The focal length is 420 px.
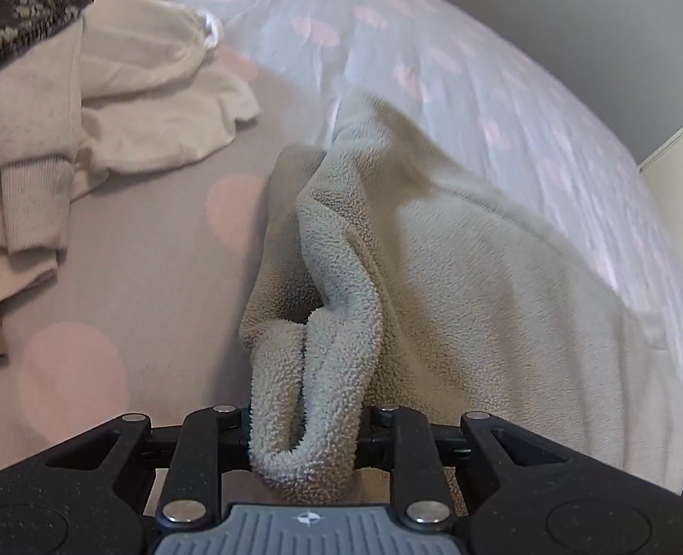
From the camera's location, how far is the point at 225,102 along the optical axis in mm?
324

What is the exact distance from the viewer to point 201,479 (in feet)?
0.225

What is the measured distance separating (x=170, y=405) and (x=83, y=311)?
75 millimetres

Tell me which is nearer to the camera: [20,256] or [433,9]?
[20,256]

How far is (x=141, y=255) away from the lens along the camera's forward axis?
23.9 centimetres

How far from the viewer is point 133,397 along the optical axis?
200 millimetres

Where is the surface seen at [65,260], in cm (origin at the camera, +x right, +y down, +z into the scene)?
(-16.6, -1.2, 21.4)

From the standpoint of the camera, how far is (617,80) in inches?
64.11

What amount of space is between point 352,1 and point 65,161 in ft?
1.898

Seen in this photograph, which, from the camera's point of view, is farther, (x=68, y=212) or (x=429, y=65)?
(x=429, y=65)

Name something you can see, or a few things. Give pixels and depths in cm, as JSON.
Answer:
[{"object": "pale bedsheet", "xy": [150, 265], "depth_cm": 23.9}]

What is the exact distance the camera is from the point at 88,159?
0.234 meters

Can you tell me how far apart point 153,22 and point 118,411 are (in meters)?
0.301

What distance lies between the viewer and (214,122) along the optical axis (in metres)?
0.313

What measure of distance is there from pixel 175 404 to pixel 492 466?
18.5 cm

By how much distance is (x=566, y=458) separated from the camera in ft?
0.241

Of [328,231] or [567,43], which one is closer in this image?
[328,231]

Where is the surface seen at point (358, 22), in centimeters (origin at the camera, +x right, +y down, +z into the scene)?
(3.3, -38.4, 54.5)
